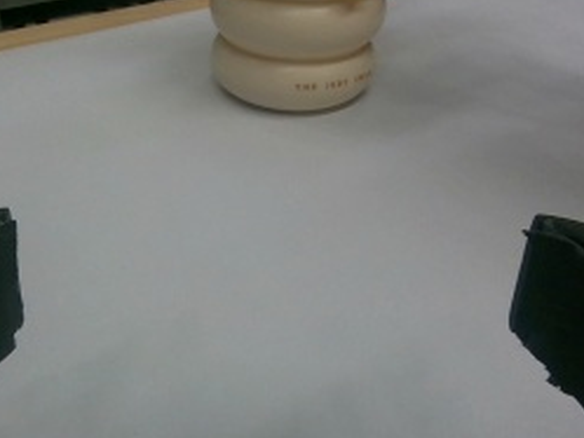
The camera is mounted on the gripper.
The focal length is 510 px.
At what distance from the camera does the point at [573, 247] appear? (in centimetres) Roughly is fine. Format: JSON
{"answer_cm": 8}

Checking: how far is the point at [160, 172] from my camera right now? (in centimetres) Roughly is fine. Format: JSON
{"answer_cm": 25}

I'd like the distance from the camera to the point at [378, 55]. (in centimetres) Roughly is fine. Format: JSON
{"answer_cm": 38}

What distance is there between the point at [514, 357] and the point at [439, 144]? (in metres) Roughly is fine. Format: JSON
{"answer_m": 0.14}

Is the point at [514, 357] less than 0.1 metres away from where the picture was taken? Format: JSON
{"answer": false}

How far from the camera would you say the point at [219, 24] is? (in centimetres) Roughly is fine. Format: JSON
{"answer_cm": 29}

